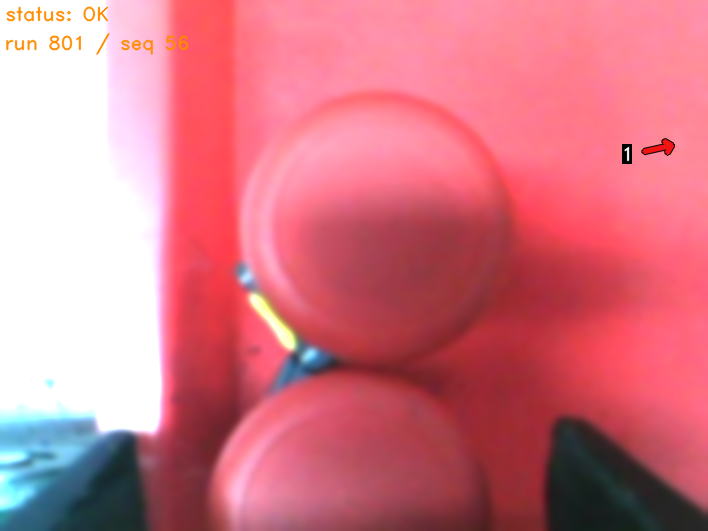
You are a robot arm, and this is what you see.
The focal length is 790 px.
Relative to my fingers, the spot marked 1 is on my right.
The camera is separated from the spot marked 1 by 19.1 cm.
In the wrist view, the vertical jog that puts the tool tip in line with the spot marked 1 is 3.2 cm up.
